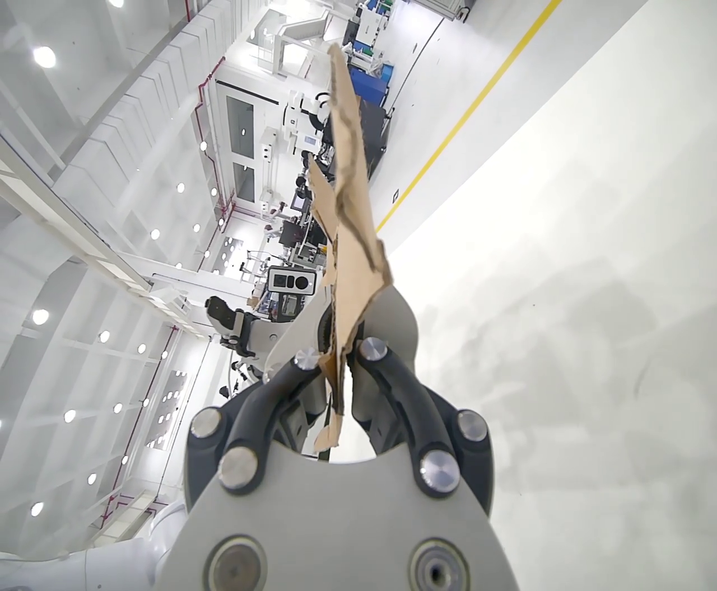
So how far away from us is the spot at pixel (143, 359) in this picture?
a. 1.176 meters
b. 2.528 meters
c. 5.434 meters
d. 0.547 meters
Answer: c
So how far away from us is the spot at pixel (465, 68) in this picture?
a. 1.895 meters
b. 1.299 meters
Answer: a
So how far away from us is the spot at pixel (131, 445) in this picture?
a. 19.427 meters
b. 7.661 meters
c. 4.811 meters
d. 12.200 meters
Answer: c
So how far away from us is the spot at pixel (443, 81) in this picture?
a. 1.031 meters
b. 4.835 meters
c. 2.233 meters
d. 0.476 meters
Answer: c
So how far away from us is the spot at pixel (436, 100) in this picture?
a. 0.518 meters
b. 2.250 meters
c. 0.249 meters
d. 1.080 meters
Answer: b
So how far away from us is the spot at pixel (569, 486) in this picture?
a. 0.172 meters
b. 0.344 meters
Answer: a
